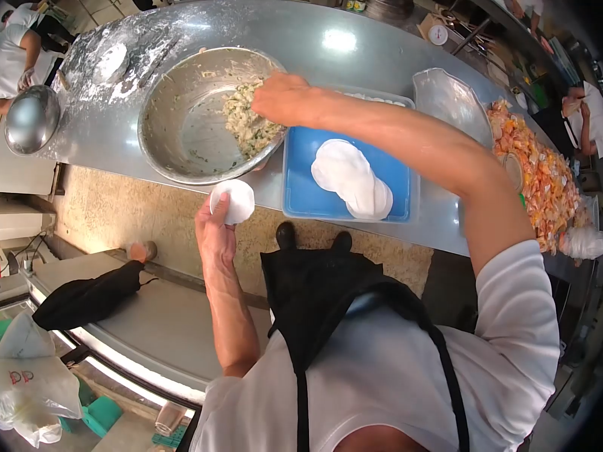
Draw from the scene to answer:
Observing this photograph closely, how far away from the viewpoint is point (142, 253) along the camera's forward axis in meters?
1.204

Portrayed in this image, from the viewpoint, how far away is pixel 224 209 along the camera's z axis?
0.366 m

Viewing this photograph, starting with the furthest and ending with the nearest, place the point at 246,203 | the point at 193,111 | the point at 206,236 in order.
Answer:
the point at 193,111 → the point at 246,203 → the point at 206,236

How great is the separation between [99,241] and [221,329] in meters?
1.823

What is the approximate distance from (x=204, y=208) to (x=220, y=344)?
0.833 ft

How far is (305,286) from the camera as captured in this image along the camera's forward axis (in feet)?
1.602

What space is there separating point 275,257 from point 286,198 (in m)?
0.319

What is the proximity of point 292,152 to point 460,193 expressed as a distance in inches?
13.88

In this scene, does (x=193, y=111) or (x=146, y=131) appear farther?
(x=193, y=111)

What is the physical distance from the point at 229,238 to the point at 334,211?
22.7 cm

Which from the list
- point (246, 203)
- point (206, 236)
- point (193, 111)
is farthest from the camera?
point (193, 111)

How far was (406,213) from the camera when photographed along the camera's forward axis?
19.60 inches

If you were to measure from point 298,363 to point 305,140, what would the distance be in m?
0.424

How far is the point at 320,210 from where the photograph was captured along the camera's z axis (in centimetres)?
49.1

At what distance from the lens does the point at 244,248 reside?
1.381 meters

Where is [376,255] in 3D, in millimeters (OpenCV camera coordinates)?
(485, 190, 1434)

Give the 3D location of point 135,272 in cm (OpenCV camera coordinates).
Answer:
(-77.0, 22.8, 86.6)

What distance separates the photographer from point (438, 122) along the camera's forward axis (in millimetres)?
203

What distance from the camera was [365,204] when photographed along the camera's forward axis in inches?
18.59

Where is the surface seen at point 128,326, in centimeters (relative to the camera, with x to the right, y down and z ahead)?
(-73.3, 44.9, 72.2)

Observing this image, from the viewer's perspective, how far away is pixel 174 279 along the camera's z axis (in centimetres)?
120.4
